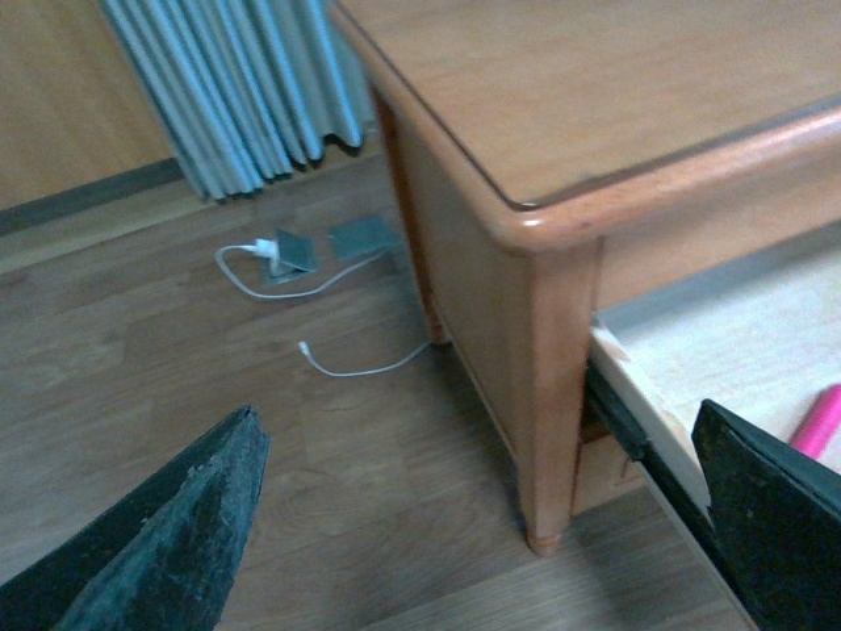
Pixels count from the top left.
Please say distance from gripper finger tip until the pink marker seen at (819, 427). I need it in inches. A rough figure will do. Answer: 14 in
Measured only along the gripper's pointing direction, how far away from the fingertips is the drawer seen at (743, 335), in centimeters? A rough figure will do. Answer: 27 cm
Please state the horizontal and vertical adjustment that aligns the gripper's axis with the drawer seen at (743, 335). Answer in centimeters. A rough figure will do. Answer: 24 cm right, 14 cm down
